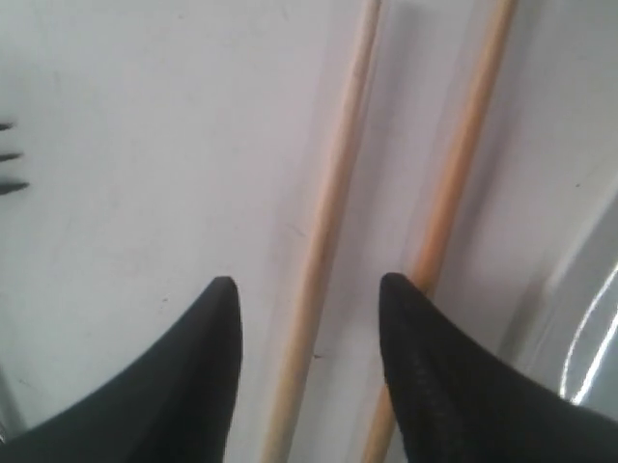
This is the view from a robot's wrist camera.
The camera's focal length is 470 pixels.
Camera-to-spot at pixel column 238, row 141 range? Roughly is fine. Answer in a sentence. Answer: The distance from the camera to the spot at pixel column 238, row 141 is 132 millimeters.
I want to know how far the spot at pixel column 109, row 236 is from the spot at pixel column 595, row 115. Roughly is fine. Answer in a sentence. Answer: As the crow flies, the spot at pixel column 109, row 236 to the spot at pixel column 595, row 115 is 142 millimeters.
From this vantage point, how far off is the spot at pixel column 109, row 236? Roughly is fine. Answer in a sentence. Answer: In camera coordinates, the spot at pixel column 109, row 236 has a depth of 136 millimeters.
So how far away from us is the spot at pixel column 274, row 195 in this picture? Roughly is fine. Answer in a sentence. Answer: The range from the camera to the spot at pixel column 274, row 195 is 136 millimeters.
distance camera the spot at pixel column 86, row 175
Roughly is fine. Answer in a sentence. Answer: Along the camera's viewing axis, the spot at pixel column 86, row 175 is 132 millimeters out.
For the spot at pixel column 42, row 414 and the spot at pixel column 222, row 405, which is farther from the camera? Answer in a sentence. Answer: Between the spot at pixel column 42, row 414 and the spot at pixel column 222, row 405, the object deeper in the scene is the spot at pixel column 42, row 414.
